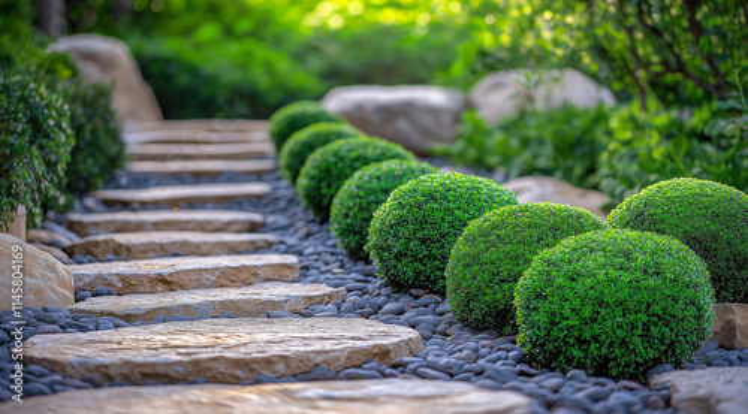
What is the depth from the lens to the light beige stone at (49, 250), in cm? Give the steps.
Edges: (35, 243), (71, 263)
True size parallel to the image plane ≈ 24.9 cm
Size in pixels = sqrt((71 - 35)^2 + (263 - 243)^2) = 41 px
Focal length ≈ 650 px
Depth = focal length * true size / size in pixels = 650 * 24.9 / 41 = 394.8 cm
